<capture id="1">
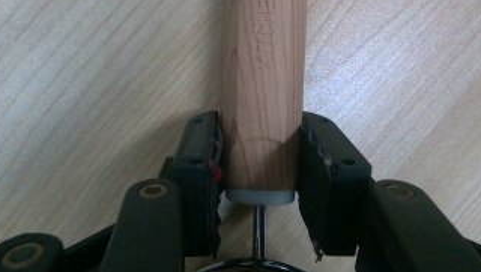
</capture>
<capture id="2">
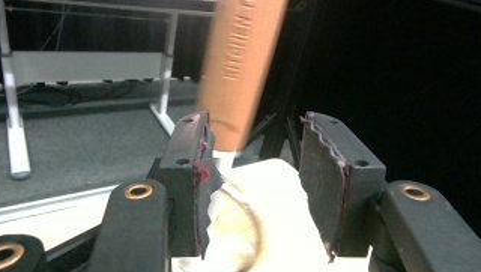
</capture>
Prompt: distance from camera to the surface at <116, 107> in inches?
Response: Around 74.1 inches.

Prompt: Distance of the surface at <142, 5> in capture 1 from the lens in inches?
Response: Around 4.0 inches.

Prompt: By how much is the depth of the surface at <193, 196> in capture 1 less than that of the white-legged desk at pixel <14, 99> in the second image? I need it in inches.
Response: 51.4 inches.

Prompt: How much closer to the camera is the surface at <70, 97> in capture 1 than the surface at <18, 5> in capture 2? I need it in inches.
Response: 50.1 inches.

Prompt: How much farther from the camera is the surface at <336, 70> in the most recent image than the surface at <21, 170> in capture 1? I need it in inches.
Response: 49.1 inches.

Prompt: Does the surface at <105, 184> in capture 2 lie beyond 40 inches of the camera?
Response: Yes.

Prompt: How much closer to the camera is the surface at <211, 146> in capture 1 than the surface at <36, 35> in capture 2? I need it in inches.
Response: 55.6 inches.

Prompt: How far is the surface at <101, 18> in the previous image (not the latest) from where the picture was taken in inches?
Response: Around 4.0 inches.

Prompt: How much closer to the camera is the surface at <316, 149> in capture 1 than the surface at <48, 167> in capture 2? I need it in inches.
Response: 50.0 inches.

